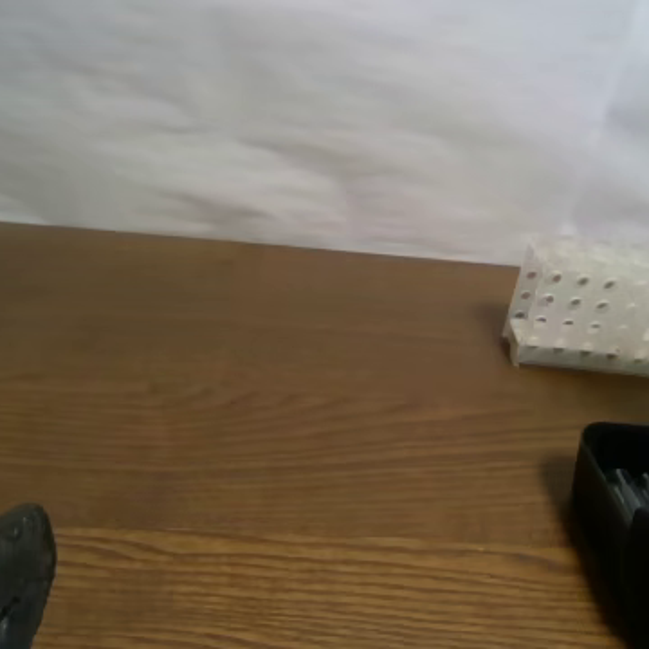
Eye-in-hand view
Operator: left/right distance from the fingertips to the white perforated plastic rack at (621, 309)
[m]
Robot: 0.220 m right or so.
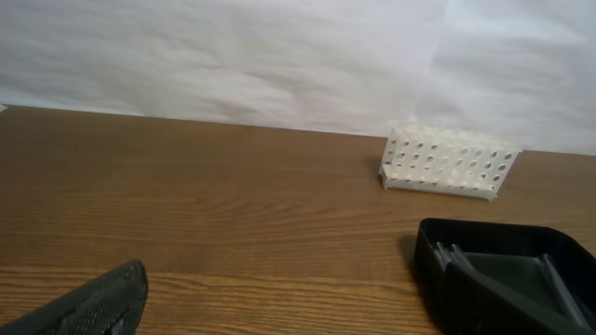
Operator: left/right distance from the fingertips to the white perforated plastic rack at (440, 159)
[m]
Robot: 0.220 m right or so.
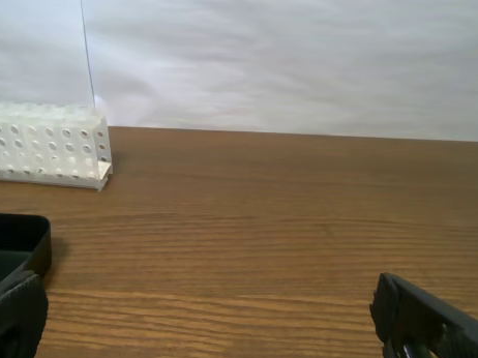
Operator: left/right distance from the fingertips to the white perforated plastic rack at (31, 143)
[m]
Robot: 0.255 m left or so.
